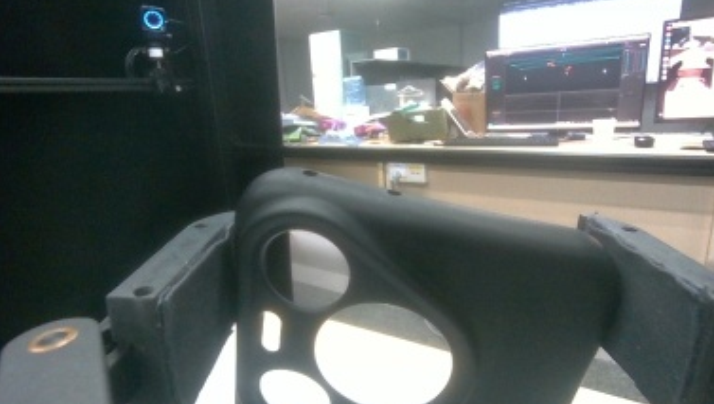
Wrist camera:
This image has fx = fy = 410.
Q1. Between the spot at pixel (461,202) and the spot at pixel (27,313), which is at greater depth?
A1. the spot at pixel (461,202)

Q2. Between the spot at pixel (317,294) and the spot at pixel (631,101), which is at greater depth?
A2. the spot at pixel (317,294)

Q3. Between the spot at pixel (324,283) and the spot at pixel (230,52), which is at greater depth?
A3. the spot at pixel (324,283)

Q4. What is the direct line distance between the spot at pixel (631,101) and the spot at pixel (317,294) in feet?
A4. 5.3 ft

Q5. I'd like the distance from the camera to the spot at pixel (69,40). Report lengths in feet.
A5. 4.0 ft

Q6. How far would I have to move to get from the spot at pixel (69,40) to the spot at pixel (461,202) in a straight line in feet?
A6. 4.6 ft

